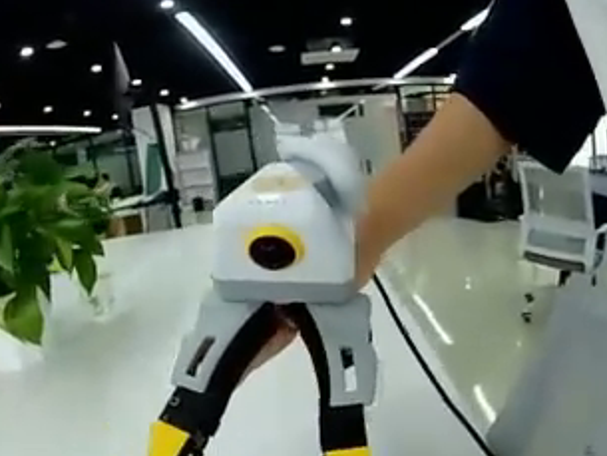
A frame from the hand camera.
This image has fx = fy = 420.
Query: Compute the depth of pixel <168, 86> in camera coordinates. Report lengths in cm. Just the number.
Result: 530
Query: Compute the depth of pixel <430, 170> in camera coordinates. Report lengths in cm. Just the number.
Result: 31
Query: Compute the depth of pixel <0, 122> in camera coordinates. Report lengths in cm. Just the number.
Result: 397
